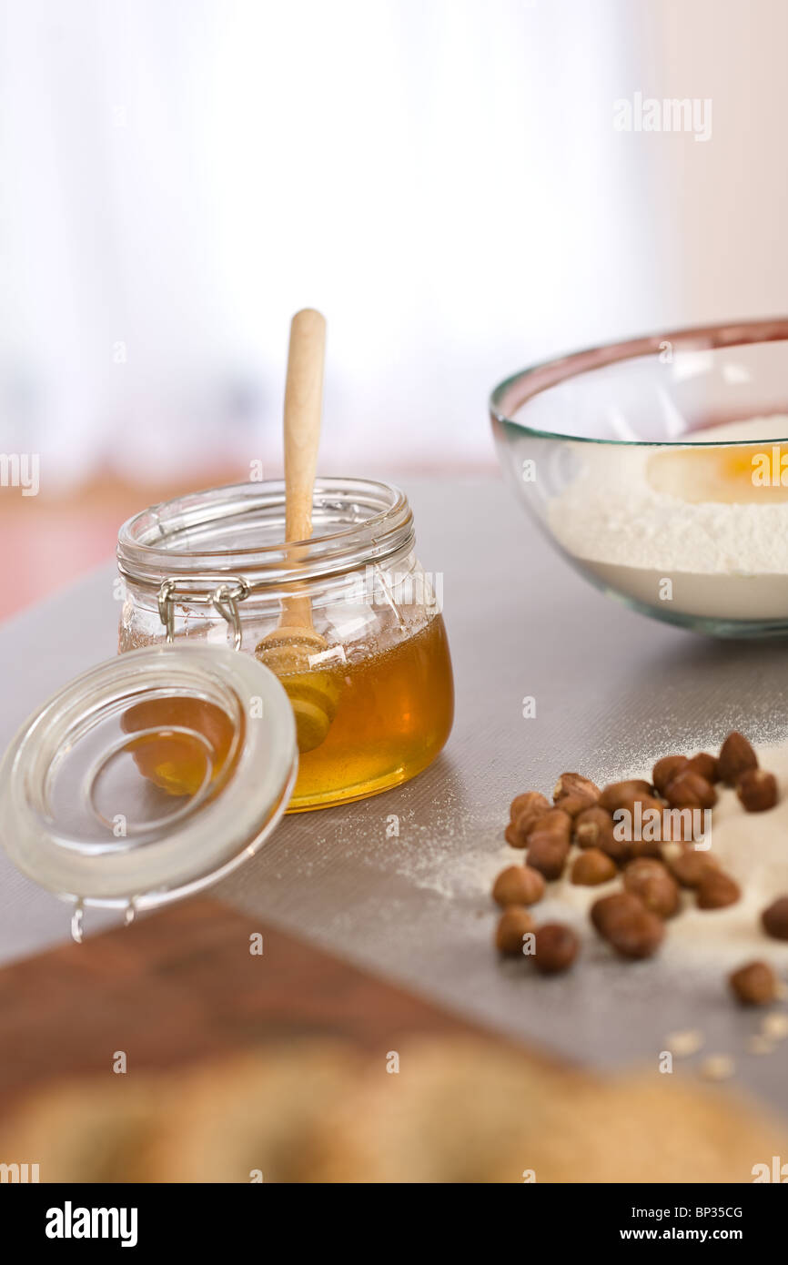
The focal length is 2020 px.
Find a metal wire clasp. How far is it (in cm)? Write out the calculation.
Position in the image: (204, 599)
Endpoints: (158, 603), (248, 594)
Apparent size = √((248 − 158)² + (603 − 594)²) = 90 px
Actual size ≈ 2.8 cm
Distance from the camera = focal length × actual size ÷ apparent size = 2020 × 2.8 ÷ 90 = 62.8 cm
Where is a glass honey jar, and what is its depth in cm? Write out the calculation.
Position in the image: (330, 594)
Endpoints: (151, 509), (444, 742)
Apparent size = √((444 − 151)² + (742 − 509)²) = 374 px
Actual size ≈ 11.9 cm
Distance from the camera = focal length × actual size ÷ apparent size = 2020 × 11.9 ÷ 374 = 64.3 cm
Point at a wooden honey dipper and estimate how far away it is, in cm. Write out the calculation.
Position in the image: (300, 493)
Endpoints: (300, 311), (300, 748)
Apparent size = 748 − 311 = 437 px
Actual size ≈ 14.2 cm
Distance from the camera = focal length × actual size ÷ apparent size = 2020 × 14.2 ÷ 437 = 65.6 cm
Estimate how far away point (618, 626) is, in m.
0.78
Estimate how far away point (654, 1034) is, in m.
0.52
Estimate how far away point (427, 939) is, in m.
0.57
